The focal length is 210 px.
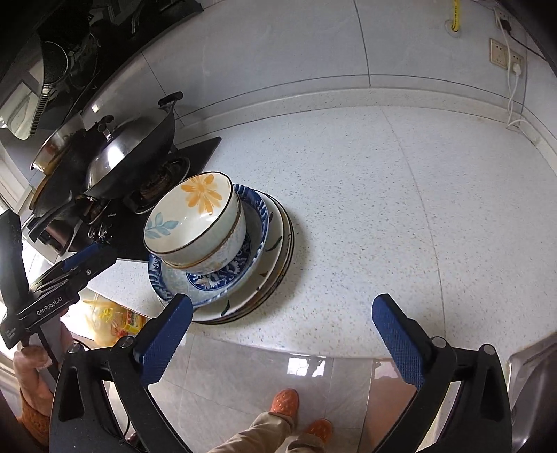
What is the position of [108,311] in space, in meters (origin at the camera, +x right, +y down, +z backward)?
(-1.020, 0.459, -0.913)

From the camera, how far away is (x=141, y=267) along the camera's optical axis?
0.350 metres

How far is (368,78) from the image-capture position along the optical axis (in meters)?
0.411

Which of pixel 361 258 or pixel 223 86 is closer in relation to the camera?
pixel 361 258

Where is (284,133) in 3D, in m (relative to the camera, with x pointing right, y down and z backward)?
(0.013, -0.242, -0.474)

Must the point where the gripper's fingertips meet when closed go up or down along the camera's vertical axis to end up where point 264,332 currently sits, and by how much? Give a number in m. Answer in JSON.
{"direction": "down", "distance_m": 0.079}

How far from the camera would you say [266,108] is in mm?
526

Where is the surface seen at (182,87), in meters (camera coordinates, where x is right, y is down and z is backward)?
(-0.298, -0.455, -0.499)

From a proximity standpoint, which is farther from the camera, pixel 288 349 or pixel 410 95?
pixel 410 95

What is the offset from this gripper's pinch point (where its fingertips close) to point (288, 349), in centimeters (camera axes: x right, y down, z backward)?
(0.9, 9.2, -8.6)

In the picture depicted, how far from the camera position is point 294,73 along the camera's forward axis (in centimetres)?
44.3

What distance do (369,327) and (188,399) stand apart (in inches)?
50.27

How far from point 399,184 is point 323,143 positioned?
0.187 metres

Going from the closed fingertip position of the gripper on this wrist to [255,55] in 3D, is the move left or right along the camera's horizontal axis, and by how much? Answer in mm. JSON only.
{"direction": "left", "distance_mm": 62}

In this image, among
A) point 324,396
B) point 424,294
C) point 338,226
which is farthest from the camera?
point 324,396

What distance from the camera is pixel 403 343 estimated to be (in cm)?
7.4

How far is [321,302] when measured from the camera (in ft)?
0.784

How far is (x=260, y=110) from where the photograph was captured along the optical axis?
1.746 ft

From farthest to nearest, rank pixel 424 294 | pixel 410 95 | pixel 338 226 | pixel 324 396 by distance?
1. pixel 324 396
2. pixel 410 95
3. pixel 338 226
4. pixel 424 294

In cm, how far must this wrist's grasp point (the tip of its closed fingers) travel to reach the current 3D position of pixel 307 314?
12.4

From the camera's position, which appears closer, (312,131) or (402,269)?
(402,269)

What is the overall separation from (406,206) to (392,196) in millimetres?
29

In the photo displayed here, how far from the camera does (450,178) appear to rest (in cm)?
27.9

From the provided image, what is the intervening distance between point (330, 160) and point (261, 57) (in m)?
0.351

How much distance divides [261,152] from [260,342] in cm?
38.0

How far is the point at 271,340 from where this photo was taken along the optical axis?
228 millimetres

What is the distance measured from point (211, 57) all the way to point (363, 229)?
58.6 cm
